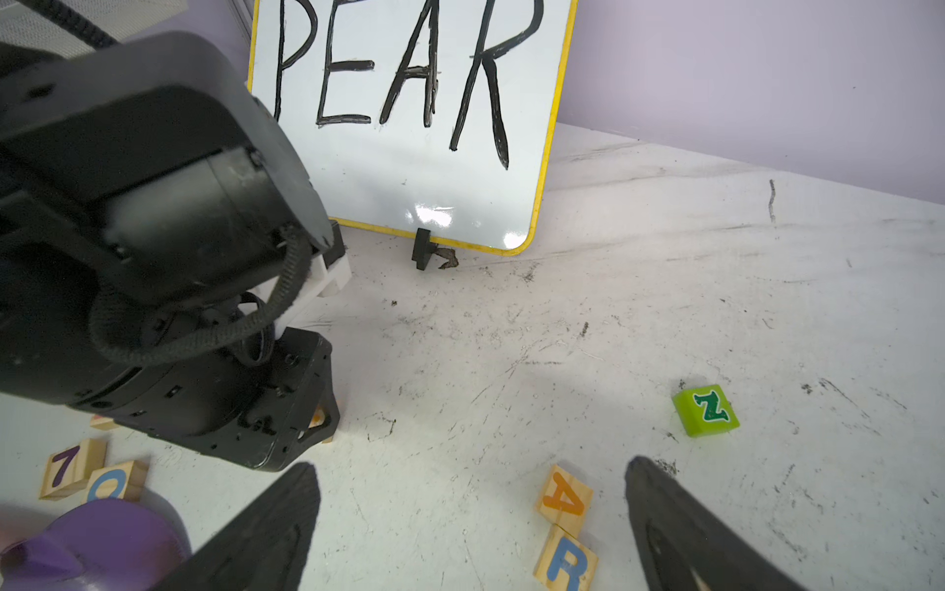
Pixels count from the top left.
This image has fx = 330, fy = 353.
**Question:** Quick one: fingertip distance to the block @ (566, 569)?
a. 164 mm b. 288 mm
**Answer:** a

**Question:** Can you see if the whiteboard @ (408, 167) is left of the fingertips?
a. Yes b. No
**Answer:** a

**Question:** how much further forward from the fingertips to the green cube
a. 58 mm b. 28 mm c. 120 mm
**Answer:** c

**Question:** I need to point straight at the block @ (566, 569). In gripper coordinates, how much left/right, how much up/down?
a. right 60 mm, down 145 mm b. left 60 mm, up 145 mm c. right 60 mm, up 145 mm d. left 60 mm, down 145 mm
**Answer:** a

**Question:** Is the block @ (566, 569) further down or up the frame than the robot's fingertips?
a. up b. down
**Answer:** b

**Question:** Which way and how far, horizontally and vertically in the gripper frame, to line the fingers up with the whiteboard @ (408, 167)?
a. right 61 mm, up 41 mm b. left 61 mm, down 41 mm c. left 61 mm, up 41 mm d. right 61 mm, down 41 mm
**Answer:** c

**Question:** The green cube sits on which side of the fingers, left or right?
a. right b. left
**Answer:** a

